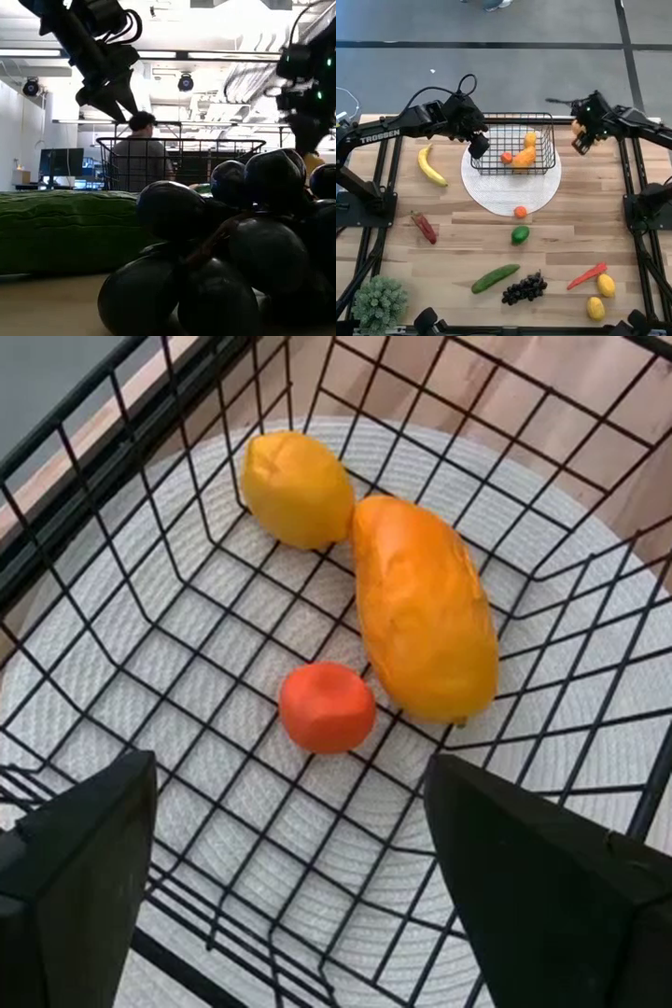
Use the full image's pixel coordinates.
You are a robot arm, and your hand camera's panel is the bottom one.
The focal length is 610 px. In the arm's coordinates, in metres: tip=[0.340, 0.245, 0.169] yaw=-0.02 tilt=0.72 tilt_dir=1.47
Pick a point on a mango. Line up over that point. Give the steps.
Mango: pixel (423, 607)
Going straight down, the gripper lands at: (247, 860)
Error right in the picture ≈ 0.073 m
Error up in the picture ≈ 0.100 m
Picture right, in the arm's axes = (cos(yaw), sin(yaw)) = (cos(-0.02), sin(-0.02)) = (1.000, -0.020)
Picture up, in the arm's axes = (-sin(yaw), cos(yaw)) = (0.020, 1.000)
Move = error right · picture right + error up · picture up = 0.073 · (1.000, -0.020) + 0.100 · (0.020, 1.000) = (0.075, 0.099) m
Target = tip + move = (0.340, 0.245) + (0.075, 0.099) = (0.415, 0.344) m
Distance to move = √(0.075² + 0.099²) = 0.124 m
Lined up to begin with (within 0.02 m)? 0.124 ≥ 0.02, so no
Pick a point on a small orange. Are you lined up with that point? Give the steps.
Small orange: pixel (324, 706)
Going straight down, the gripper lands at: (247, 860)
Error right in the picture ≈ 0.032 m
Error up in the picture ≈ 0.062 m
Picture right, in the arm's axes = (cos(yaw), sin(yaw)) = (cos(-0.02), sin(-0.02)) = (1.000, -0.020)
Picture up, in the arm's axes = (-sin(yaw), cos(yaw)) = (0.020, 1.000)
Move = error right · picture right + error up · picture up = 0.032 · (1.000, -0.020) + 0.062 · (0.020, 1.000) = (0.033, 0.061) m
Target = tip + move = (0.340, 0.245) + (0.033, 0.061) = (0.373, 0.306) m
Distance to move = √(0.033² + 0.061²) = 0.069 m
Lined up (within 0.02 m)? 0.069 ≥ 0.02, so no
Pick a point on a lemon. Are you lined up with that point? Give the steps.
Lemon: pixel (296, 490)
Going straight down, the gripper lands at: (247, 860)
Error right in the picture ≈ 0.022 m
Error up in the picture ≈ 0.172 m
Picture right, in the arm's axes = (cos(yaw), sin(yaw)) = (cos(-0.02), sin(-0.02)) = (1.000, -0.020)
Picture up, in the arm's axes = (-sin(yaw), cos(yaw)) = (0.020, 1.000)
Move = error right · picture right + error up · picture up = 0.022 · (1.000, -0.020) + 0.172 · (0.020, 1.000) = (0.025, 0.172) m
Target = tip + move = (0.340, 0.245) + (0.025, 0.172) = (0.365, 0.417) m
Distance to move = √(0.025² + 0.172²) = 0.174 m
Lined up (within 0.02 m)? 0.174 ≥ 0.02, so no
